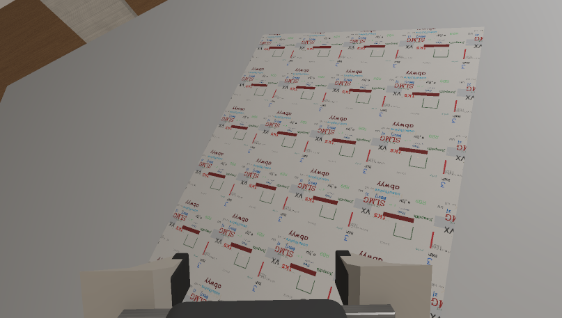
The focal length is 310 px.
more distant: the point at (x=72, y=142) or the point at (x=294, y=40): The point at (x=72, y=142).
camera distance the point at (x=102, y=92) minus the point at (x=246, y=255): 0.180 m.
the point at (x=294, y=40) to the point at (x=180, y=245) straight line: 0.227 m.
